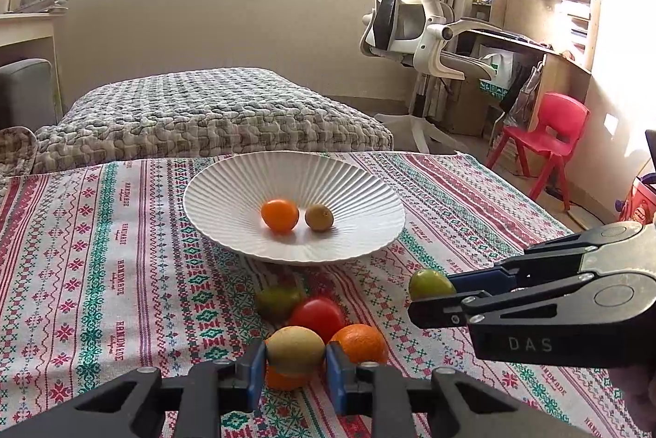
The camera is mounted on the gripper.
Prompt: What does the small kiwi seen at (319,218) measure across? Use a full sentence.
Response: The breadth of the small kiwi seen at (319,218) is about 0.028m.

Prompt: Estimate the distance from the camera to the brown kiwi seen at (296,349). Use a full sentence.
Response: The distance from the camera to the brown kiwi seen at (296,349) is 0.143m.

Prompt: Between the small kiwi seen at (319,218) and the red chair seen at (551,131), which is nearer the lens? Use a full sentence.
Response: Between the red chair seen at (551,131) and the small kiwi seen at (319,218), the one that comes first in depth is the small kiwi.

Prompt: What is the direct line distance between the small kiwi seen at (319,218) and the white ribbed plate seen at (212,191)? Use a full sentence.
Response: Taking depth into account, the small kiwi seen at (319,218) and the white ribbed plate seen at (212,191) are 0.109m apart.

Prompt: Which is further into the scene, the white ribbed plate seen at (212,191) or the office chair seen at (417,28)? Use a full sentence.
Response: Between the office chair seen at (417,28) and the white ribbed plate seen at (212,191), the one that lies farther from the camera is the office chair.

